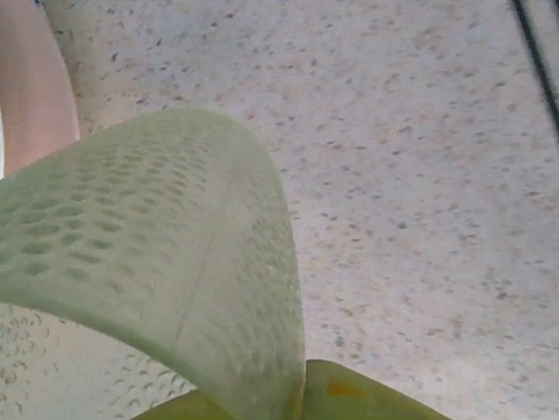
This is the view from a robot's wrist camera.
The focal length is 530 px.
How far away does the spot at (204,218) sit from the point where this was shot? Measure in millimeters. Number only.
87
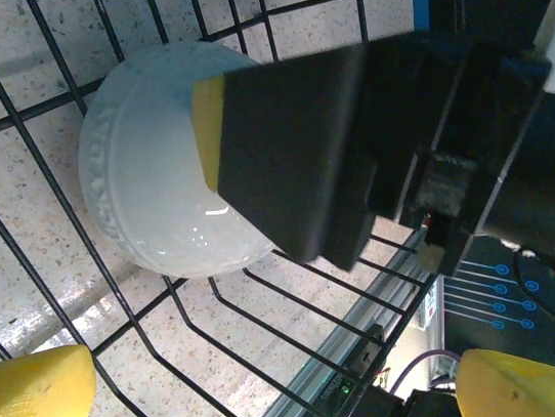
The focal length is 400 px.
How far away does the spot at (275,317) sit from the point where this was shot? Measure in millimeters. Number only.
328
